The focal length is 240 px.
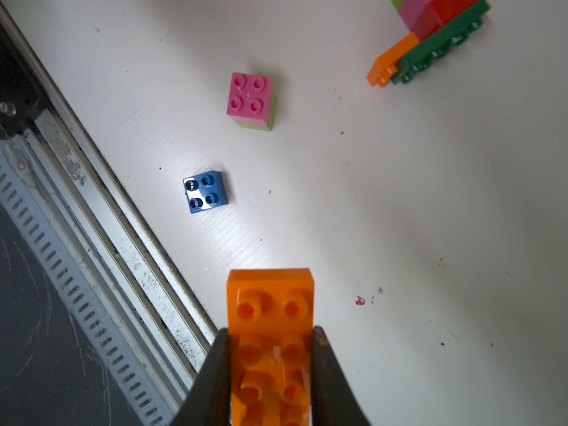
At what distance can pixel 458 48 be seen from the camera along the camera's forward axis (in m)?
0.22

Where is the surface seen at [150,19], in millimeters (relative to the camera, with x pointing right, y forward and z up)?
(-133, 224, 179)

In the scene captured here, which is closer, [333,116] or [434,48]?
[434,48]

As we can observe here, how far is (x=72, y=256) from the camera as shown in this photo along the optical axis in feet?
0.80

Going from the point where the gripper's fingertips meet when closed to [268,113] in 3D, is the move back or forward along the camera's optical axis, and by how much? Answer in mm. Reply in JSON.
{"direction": "forward", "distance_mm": 102}

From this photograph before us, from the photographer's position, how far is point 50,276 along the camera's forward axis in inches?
9.76

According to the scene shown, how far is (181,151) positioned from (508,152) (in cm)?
29.7

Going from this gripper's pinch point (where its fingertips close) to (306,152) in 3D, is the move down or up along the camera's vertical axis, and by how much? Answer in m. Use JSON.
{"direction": "up", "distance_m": 0.103}

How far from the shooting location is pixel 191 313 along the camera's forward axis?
24.5 cm

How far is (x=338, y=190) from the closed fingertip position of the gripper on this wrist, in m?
0.16

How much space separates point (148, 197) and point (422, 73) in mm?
282

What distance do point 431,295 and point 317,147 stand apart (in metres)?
0.17

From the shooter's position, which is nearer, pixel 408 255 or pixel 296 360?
pixel 296 360

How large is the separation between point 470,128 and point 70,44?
0.40 meters

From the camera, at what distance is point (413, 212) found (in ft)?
0.75

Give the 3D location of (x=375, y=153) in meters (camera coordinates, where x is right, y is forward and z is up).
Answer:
(0.082, 0.225, 0.051)

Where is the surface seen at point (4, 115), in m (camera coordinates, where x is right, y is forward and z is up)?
(-0.299, 0.232, 0.097)

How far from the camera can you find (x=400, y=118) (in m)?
0.22

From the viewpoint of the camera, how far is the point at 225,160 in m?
0.23

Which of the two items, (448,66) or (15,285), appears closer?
(448,66)

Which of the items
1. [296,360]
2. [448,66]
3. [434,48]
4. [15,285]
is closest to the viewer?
[296,360]

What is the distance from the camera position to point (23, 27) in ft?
0.76

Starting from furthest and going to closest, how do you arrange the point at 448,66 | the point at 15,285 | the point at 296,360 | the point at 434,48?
1. the point at 15,285
2. the point at 448,66
3. the point at 434,48
4. the point at 296,360

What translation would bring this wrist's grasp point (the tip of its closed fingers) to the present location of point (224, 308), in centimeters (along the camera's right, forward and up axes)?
(-5.6, 14.9, -4.3)

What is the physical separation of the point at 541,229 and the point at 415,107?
147 mm

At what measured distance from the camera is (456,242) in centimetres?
22.9

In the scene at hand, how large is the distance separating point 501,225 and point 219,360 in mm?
261
